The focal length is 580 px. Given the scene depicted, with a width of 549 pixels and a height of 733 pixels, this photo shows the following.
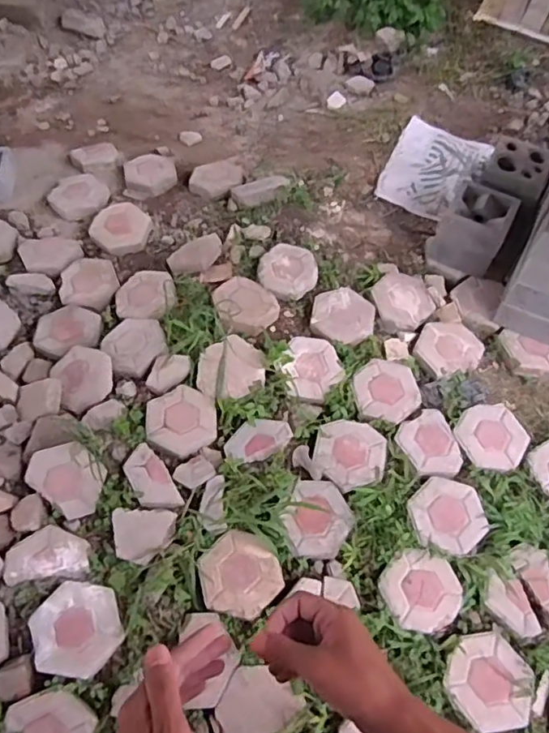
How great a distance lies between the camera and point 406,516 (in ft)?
4.94

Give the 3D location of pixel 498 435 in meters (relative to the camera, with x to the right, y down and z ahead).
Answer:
(0.634, 0.194, 1.630)

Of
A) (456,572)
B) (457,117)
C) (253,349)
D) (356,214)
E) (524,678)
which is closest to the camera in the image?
(524,678)

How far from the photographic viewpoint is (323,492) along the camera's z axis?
5.031ft

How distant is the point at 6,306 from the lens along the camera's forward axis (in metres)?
1.85

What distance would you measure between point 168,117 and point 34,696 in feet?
6.93

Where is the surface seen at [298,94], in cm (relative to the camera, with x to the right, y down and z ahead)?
(10.0, -115.1, 243.8)

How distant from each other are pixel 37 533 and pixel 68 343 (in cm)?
57.4

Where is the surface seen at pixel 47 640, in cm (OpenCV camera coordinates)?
(-51.4, 62.1, 130.3)

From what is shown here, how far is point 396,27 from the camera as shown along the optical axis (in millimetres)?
2417

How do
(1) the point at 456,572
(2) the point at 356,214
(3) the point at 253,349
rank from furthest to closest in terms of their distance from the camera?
(2) the point at 356,214 > (3) the point at 253,349 > (1) the point at 456,572

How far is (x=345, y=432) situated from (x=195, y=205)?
1.07m

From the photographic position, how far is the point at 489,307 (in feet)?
6.00

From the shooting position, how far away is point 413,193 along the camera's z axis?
6.971 ft

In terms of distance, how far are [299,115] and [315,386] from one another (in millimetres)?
1288

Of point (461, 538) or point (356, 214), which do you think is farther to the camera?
point (356, 214)

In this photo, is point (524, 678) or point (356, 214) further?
point (356, 214)

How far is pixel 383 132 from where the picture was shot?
7.409ft

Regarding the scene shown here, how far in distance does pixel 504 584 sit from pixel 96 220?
5.571 feet

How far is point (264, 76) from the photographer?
251.7 centimetres

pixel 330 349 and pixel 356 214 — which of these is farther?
pixel 356 214

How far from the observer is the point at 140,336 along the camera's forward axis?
5.764ft

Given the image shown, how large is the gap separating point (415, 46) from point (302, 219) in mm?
1042
